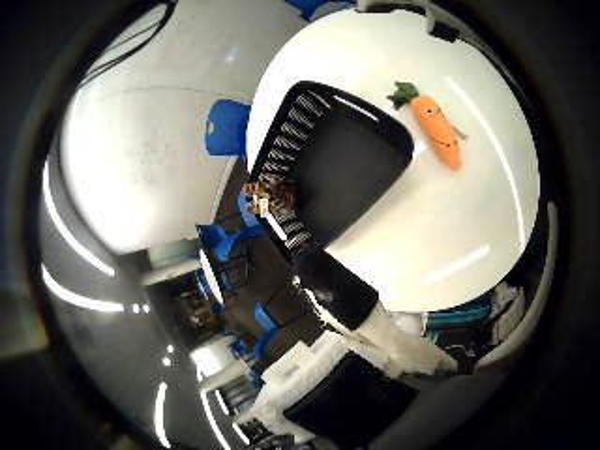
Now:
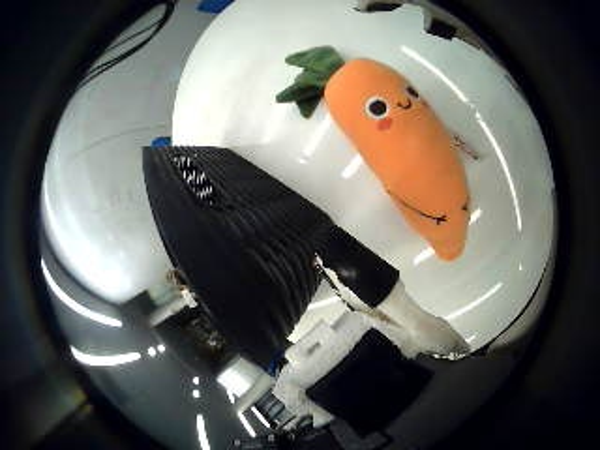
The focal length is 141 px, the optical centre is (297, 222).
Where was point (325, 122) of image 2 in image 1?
[404, 114]
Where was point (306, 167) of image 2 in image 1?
hidden
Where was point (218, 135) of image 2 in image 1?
hidden
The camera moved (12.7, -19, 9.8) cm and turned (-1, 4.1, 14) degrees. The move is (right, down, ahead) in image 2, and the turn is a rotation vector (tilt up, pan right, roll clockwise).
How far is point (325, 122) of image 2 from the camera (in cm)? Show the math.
In image 1: (404, 114)
Lens distortion: too large to triangulate
Estimated depth ~ 11.8 cm
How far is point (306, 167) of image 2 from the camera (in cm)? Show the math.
In image 1: hidden, so can't triangulate
Estimated depth ~ 14.8 cm
